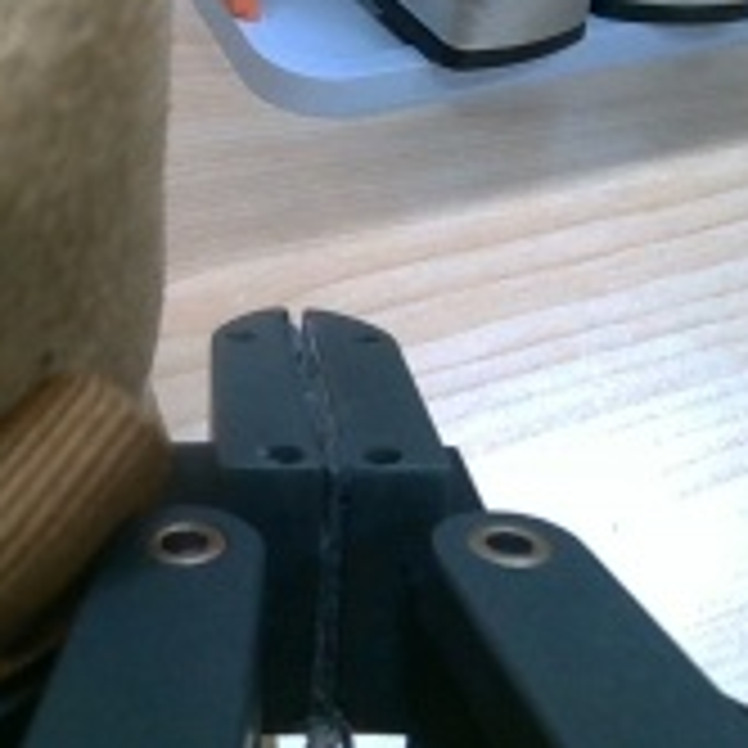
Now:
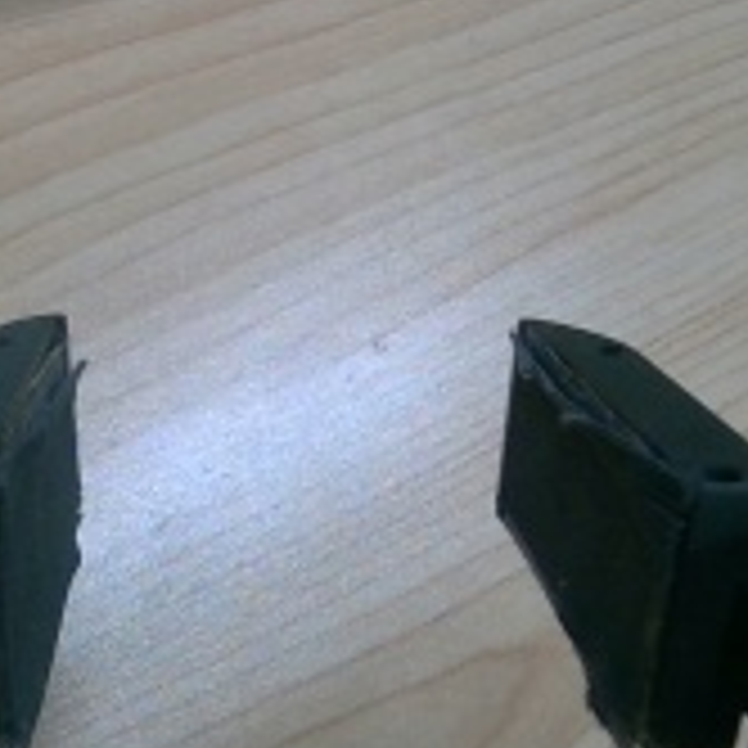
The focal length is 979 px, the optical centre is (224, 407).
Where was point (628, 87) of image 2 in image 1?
out of view
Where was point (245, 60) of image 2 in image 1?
[521, 279]
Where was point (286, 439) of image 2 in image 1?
hidden
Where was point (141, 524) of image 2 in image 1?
hidden
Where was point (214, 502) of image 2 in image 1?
hidden
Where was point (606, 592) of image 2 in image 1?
on the gripper
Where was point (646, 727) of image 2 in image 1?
on the gripper
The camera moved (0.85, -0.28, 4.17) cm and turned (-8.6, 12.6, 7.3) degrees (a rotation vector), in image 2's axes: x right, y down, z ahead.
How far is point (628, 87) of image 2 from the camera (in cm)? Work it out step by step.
Match in image 1: out of view, so can't triangulate
Estimated depth ~ 21.1 cm
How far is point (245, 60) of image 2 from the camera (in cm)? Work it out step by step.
Match in image 1: (521, 279)
Lens distortion: small
With the camera's turn undone = (521, 279) rotated by (8.6, -12.6, -7.3) degrees = (276, 110)
Shift in y = 110 - 60 = 50 px
Pixels from centre = 110 - 407 = -297 px
Depth = (focal length * move down - pixels from centre * move ahead) / shift = (979 * (-0.28) - (-297) * 4.17) / 50 = (-274.12 - (-1238.49)) / 50 = 964.37 / 50 = 19.3 cm
